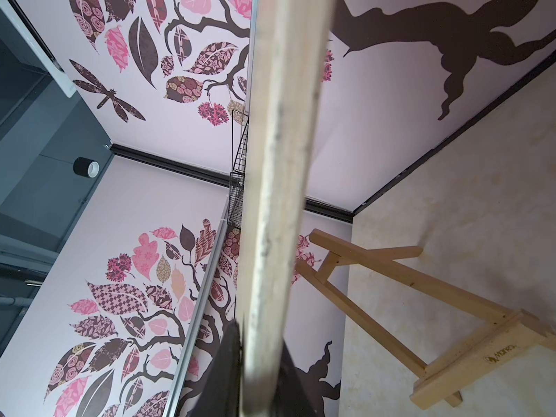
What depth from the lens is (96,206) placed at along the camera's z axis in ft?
2.48

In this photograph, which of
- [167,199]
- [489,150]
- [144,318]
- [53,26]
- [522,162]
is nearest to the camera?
[522,162]

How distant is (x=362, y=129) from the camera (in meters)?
0.58

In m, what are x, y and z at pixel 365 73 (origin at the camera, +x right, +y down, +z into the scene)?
(0.169, -0.248, 0.470)

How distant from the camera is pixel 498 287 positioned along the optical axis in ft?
1.15

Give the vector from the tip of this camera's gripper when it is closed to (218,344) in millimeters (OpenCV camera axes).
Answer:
(-179, 343, 619)

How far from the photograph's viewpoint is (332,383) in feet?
2.43

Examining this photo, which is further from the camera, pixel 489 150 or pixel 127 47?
pixel 127 47

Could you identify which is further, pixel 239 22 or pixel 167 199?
pixel 167 199

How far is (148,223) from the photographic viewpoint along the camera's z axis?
77.4 cm

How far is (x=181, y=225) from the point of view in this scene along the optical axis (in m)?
0.80

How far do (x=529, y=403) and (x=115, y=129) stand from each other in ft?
3.41

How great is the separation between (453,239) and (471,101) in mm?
242

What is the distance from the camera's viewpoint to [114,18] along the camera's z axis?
1.419 ft

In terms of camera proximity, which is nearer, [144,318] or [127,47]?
[127,47]

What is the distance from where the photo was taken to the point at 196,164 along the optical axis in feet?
2.68

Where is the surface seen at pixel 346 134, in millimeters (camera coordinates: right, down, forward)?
(170, -175, 606)

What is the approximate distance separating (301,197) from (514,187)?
45.1cm

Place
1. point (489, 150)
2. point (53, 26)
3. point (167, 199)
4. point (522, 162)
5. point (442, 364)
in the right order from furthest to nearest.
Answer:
1. point (167, 199)
2. point (53, 26)
3. point (489, 150)
4. point (522, 162)
5. point (442, 364)

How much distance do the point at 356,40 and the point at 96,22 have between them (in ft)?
1.74

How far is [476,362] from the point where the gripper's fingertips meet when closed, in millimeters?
319

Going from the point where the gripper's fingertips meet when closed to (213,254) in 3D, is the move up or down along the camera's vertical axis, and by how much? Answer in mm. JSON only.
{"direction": "down", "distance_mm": 96}

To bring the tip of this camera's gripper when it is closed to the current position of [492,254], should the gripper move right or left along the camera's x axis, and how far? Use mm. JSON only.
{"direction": "right", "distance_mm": 311}

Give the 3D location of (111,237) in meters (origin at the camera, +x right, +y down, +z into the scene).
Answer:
(-0.562, 0.091, 0.734)

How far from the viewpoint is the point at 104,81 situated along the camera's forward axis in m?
0.57

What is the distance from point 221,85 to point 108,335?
728 mm

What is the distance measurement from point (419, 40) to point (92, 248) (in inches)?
38.47
